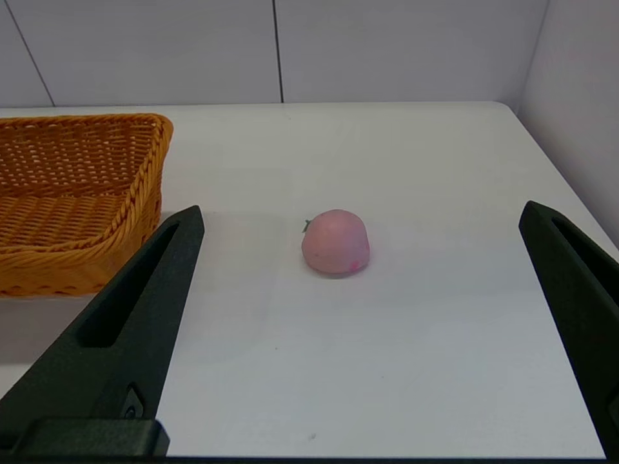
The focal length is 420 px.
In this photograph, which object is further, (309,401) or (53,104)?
(53,104)

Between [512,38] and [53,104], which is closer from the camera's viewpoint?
[512,38]

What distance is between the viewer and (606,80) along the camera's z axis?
1.491 ft

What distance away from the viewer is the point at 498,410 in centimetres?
26.0

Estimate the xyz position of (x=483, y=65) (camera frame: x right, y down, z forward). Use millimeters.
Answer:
(269, -257, 632)

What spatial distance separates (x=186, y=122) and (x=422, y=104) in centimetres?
37.0

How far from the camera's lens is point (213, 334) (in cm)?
32.0

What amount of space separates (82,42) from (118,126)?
328 mm

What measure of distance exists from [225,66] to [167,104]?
12.2 cm

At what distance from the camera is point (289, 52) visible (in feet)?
2.078

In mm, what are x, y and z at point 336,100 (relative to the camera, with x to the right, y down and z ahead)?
(45, -214, 678)

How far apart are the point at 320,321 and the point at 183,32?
0.511 meters

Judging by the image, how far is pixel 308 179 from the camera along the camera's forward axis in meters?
0.491

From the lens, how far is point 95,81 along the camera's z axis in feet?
2.217

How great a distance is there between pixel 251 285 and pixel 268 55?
1.383 feet

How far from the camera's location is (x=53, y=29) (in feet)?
2.064

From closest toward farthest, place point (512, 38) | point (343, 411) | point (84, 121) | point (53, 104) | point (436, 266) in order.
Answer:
point (343, 411) → point (436, 266) → point (84, 121) → point (512, 38) → point (53, 104)

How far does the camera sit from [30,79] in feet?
2.233

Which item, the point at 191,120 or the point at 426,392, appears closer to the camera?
the point at 426,392

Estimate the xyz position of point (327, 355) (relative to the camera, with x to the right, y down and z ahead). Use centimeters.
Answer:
(1.4, 8.9, 29.9)

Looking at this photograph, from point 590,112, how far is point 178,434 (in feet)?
1.783

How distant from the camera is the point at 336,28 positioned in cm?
60.8

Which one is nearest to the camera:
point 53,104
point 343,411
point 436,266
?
point 343,411
